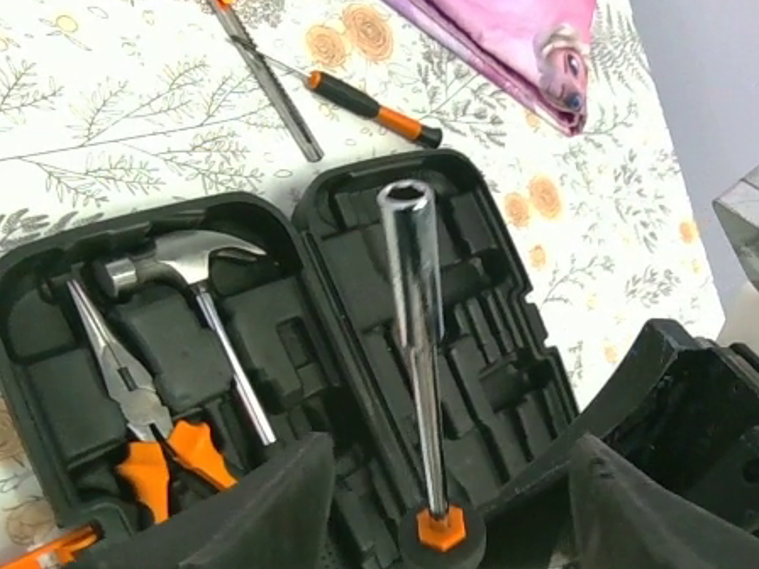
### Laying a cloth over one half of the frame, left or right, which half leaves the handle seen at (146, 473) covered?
left

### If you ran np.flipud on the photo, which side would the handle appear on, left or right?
left

